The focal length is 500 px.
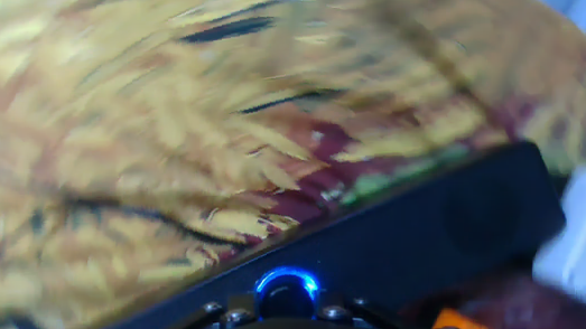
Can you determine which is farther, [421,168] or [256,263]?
[421,168]

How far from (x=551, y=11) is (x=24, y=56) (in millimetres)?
341

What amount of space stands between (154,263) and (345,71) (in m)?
0.17

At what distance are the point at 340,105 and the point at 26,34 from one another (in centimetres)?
20.6

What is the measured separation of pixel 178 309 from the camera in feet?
0.76

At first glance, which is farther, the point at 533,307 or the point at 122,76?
the point at 122,76

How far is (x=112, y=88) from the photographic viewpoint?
0.33 m

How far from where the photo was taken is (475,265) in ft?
0.86

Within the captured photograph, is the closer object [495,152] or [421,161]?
[495,152]

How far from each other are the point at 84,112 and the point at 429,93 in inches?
8.72

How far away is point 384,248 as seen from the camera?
0.26 metres

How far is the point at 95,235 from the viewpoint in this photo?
0.32 meters

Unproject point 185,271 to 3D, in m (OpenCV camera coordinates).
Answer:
(-0.068, 0.068, 0.323)

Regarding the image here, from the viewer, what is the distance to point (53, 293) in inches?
12.71

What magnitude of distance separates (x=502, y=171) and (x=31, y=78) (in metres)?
0.29

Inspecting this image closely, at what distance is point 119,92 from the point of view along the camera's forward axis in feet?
1.07

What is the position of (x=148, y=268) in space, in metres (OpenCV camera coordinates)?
(-0.092, 0.066, 0.323)

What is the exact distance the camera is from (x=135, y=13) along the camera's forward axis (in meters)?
0.33

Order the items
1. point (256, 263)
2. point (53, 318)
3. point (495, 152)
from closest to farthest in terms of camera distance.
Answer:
1. point (256, 263)
2. point (495, 152)
3. point (53, 318)

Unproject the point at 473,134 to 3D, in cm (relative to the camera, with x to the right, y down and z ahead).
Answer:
(11.6, -1.9, 32.4)

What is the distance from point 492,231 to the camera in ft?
0.86

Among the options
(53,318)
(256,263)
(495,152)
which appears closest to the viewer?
(256,263)
